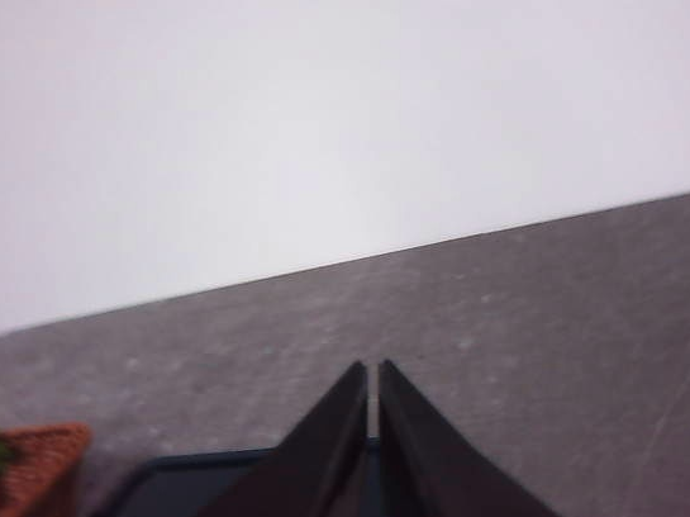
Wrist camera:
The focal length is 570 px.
depth at the dark tabletop @ column 524, row 306 ... 52.9 cm
nearer of pixel column 150, row 56 and pixel column 210, row 412 ... pixel column 210, row 412
3D distance between pixel column 150, row 56 and the dark tabletop @ column 524, row 306 ... 59.0 cm
pixel column 119, row 451 depth value ... 51.4 cm
